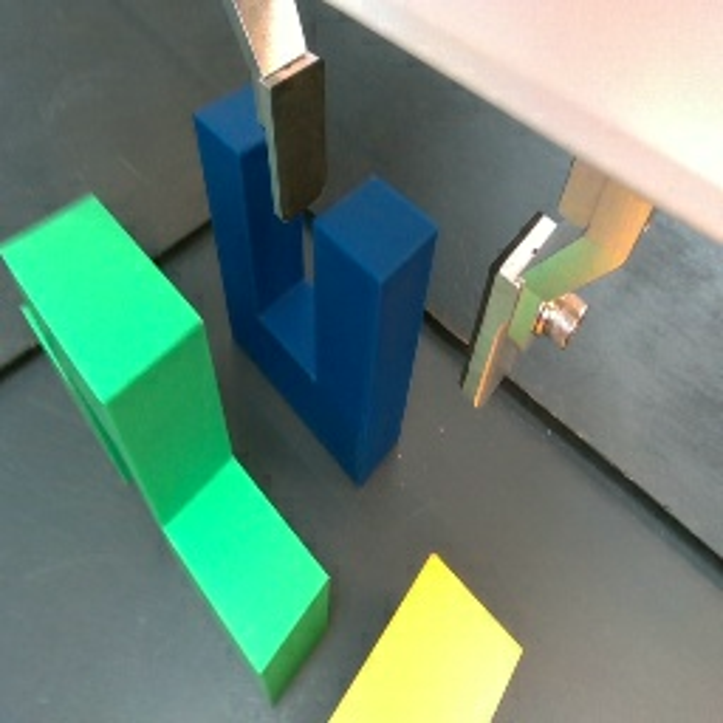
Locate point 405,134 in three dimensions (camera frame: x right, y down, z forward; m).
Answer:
(0.032, -0.104, 0.266)

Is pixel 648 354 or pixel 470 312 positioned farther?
pixel 470 312

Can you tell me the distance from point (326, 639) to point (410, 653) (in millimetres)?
48

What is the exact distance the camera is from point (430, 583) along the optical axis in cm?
15.3

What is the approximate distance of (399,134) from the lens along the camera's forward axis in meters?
0.267

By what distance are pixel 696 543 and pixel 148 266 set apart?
0.250 meters

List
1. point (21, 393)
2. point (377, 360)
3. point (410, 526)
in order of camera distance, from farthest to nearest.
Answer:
point (21, 393), point (410, 526), point (377, 360)

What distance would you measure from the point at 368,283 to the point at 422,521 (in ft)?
0.338

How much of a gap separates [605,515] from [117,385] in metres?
0.213

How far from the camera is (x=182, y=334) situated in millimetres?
119

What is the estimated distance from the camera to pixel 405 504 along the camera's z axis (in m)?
0.208

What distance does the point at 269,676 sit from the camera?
0.139 m

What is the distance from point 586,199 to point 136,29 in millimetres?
271

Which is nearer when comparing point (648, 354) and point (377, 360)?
point (377, 360)

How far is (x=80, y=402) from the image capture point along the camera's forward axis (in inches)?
7.35

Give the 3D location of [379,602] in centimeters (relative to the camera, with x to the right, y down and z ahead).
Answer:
(1.1, 7.5, 18.6)

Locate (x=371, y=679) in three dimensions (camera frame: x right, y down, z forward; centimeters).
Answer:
(0.6, 7.4, 13.8)

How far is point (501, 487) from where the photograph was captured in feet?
0.705

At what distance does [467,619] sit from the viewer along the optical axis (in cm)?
14.8

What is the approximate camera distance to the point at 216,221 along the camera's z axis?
0.653 feet

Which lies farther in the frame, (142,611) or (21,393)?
(21,393)

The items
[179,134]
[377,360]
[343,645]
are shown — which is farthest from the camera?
[179,134]

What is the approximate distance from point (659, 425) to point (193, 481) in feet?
0.676
